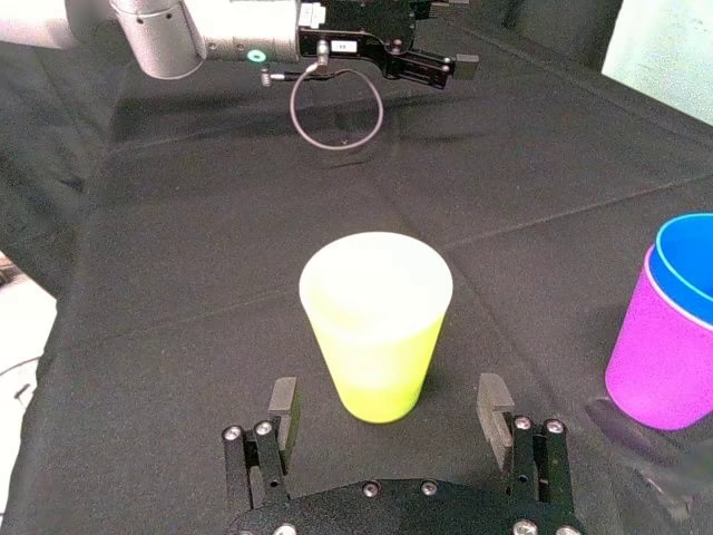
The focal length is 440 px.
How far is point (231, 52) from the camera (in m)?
0.364
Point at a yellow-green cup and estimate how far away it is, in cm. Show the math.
Pixel: (377, 321)
Opposite edges: (354, 234), (418, 394)
Size in the image = √((418 − 354)² + (394 − 234)²) = 172 px
True size ≈ 8.2 cm
Depth = focal length × true size ÷ size in the image = 440 × 8.2 ÷ 172 = 21.0 cm
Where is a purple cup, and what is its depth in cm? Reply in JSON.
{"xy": [665, 354], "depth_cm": 18.2}
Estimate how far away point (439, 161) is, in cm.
41.2
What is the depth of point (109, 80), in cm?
80.0
